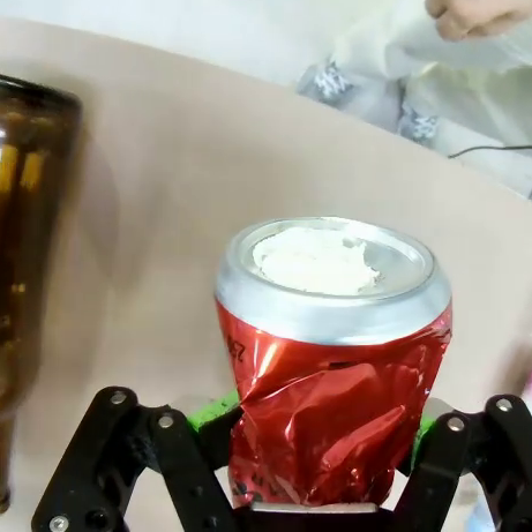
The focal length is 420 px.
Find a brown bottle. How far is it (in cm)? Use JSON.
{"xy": [5, 130], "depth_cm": 10.6}
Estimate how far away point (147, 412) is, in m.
0.110
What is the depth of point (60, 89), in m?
0.132
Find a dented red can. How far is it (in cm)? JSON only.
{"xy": [336, 371], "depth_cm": 9.5}
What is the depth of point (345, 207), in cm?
16.9
